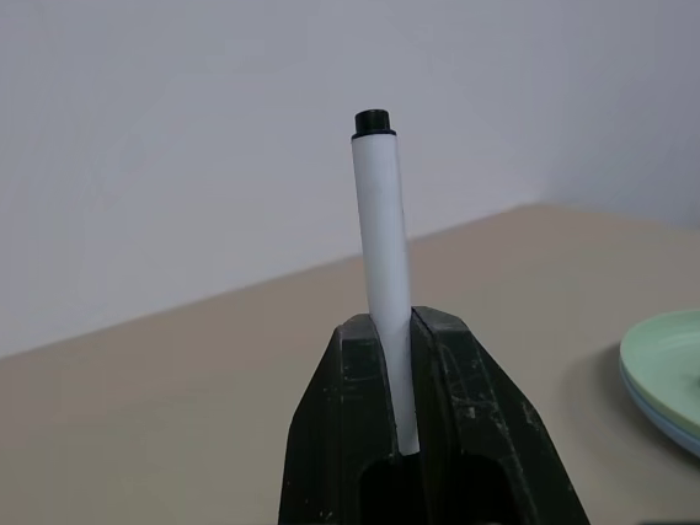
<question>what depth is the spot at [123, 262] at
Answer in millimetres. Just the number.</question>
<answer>560</answer>
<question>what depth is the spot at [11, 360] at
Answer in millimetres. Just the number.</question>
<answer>485</answer>
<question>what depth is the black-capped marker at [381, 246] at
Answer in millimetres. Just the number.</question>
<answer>92</answer>
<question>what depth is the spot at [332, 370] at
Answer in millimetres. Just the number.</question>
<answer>73</answer>
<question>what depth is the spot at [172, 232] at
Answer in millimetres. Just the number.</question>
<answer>577</answer>
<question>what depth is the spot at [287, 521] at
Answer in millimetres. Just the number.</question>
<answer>59</answer>
